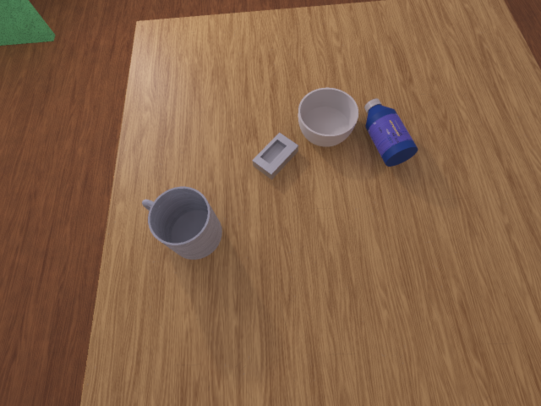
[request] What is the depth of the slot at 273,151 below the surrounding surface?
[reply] approximately 11 mm
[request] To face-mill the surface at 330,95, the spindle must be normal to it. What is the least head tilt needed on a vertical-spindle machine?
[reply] approximately 86°
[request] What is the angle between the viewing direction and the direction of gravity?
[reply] approximately 23°
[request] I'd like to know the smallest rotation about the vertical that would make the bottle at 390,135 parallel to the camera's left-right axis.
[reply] approximately 72°
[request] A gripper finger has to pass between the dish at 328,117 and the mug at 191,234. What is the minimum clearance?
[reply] approximately 223 mm
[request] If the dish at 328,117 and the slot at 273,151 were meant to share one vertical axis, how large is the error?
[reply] approximately 123 mm
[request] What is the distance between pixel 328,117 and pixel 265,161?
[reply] approximately 159 mm
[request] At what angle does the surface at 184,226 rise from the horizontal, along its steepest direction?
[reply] approximately 0°
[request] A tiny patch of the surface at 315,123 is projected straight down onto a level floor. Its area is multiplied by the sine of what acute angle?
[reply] approximately 90°
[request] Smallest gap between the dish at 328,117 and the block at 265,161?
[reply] approximately 25 mm
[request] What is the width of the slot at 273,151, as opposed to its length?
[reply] approximately 23 mm
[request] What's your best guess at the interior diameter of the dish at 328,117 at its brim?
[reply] approximately 104 mm
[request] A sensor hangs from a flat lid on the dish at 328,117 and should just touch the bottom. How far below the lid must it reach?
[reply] approximately 43 mm
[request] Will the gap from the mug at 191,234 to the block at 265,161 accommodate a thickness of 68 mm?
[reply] yes
